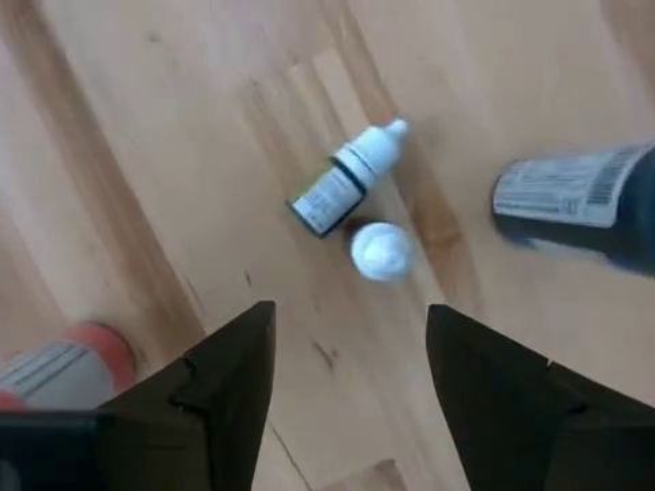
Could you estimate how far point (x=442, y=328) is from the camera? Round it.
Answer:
That's 4 inches.
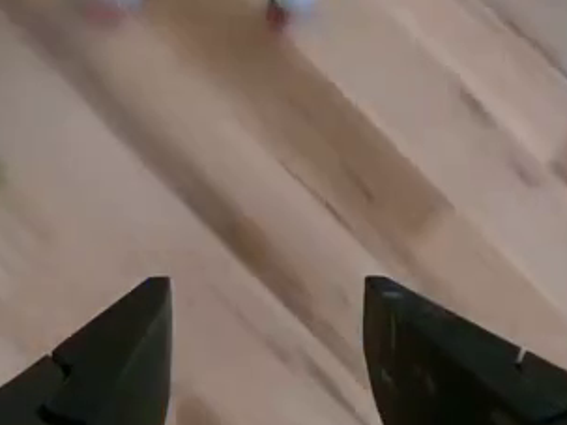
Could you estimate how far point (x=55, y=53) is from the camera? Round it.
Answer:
That's 10 inches.
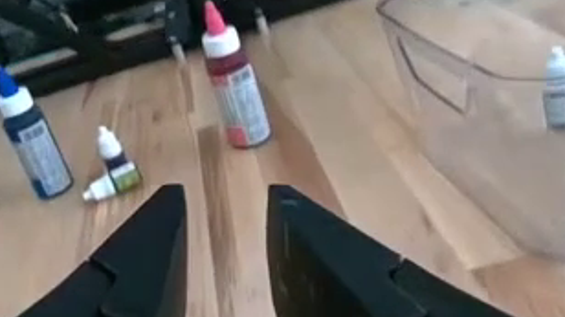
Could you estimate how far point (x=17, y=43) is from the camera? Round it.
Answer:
That's 31 inches.
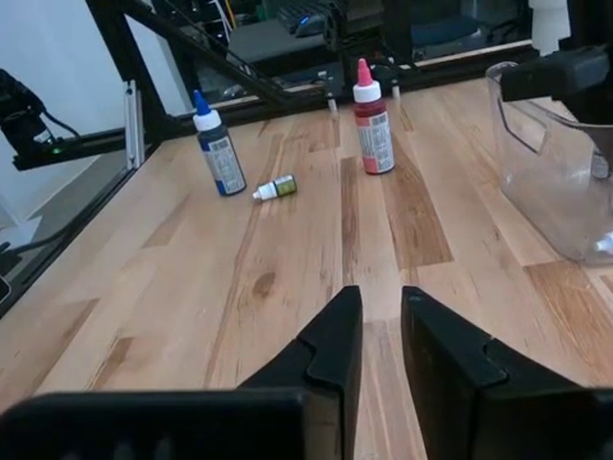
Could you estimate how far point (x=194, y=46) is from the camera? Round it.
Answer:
That's 27 inches.
